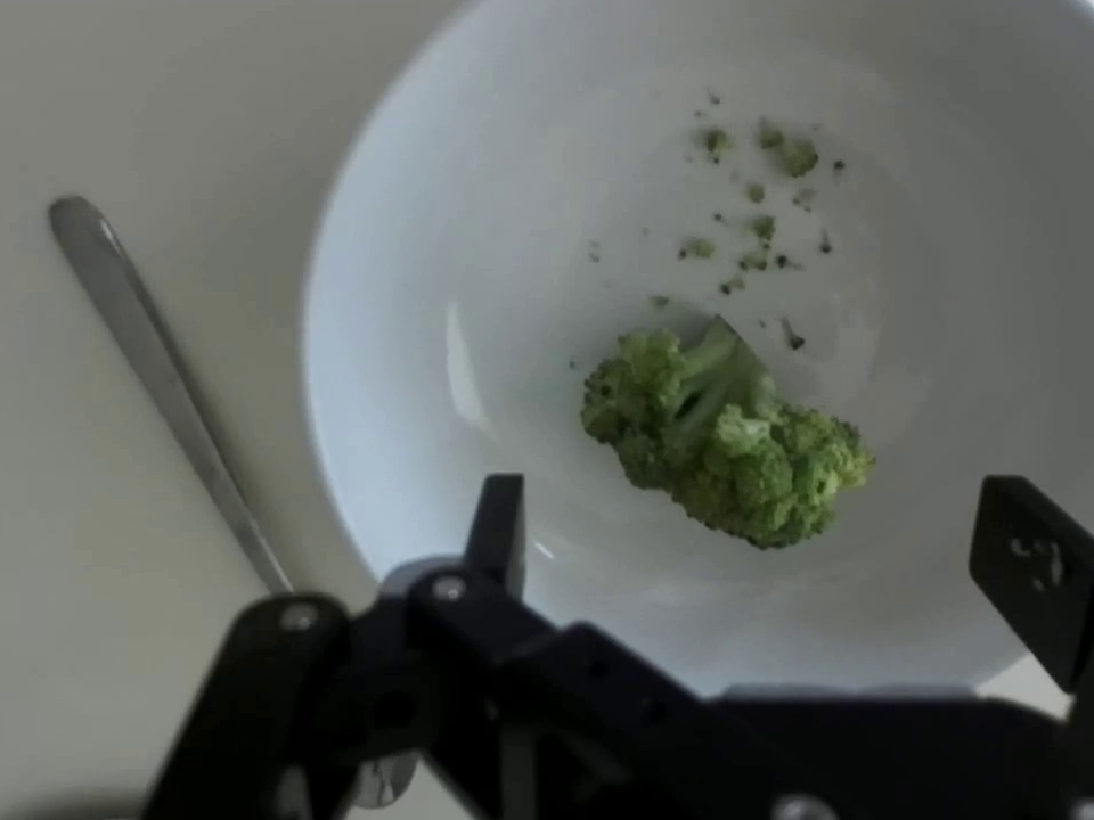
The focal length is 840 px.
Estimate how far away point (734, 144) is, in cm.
19.1
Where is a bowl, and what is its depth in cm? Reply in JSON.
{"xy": [1086, 286], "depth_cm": 17.9}
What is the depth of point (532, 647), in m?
0.095
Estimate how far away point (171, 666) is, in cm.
26.2
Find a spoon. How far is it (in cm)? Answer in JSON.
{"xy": [157, 367], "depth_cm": 22.0}
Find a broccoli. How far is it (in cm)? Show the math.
Position in the image: (768, 467)
Opposite edges: (671, 498), (770, 375)
Size in the image = √((770 − 671)² + (498 − 375)²) = 158 px
True size ≈ 3.7 cm
Distance = focal length × true size / size in the image = 840 × 3.7 / 158 = 19.7 cm
